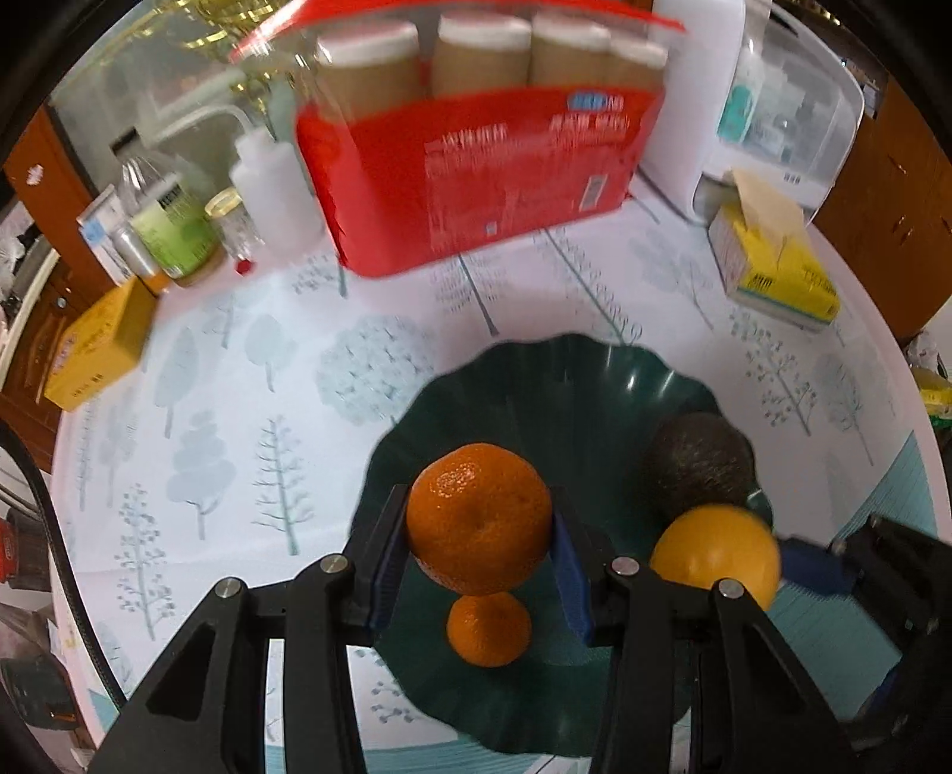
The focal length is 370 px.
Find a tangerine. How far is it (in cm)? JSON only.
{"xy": [478, 518], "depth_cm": 9.1}
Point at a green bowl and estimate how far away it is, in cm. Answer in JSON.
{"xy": [566, 380], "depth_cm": 21.6}
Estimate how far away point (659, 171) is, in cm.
30.2
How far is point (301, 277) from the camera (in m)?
0.285
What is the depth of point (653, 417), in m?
0.206
